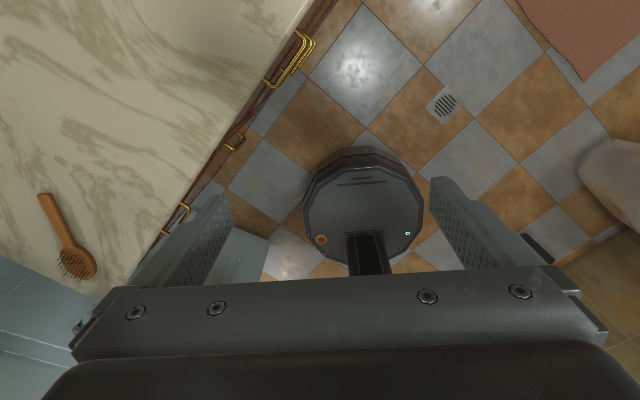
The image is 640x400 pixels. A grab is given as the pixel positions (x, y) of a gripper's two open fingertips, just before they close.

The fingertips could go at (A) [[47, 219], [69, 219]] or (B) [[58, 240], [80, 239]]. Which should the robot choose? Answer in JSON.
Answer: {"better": "B", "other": "off_balance"}

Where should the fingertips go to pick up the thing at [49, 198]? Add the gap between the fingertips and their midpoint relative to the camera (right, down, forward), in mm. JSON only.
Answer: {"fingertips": [[52, 233], [80, 230]], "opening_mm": 61, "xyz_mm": [-498, 63, 574]}

